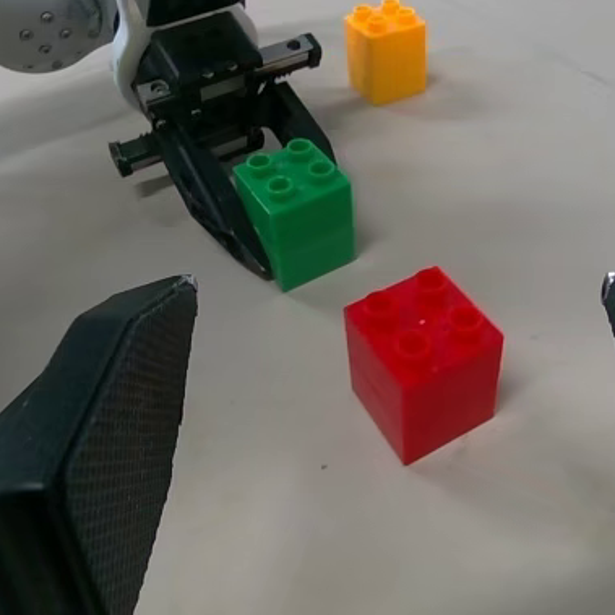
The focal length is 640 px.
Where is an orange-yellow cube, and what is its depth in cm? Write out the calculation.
Pixel: (387, 49)
Opposite edges: (346, 51), (425, 51)
Size in the image = 425 - 346 = 79 px
Physical size ≈ 4.0 cm
Depth = focal length * physical size / size in the image = 640 * 4.0 / 79 = 32.4 cm
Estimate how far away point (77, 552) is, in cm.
6.1
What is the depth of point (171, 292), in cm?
9.1
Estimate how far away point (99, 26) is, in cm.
28.7
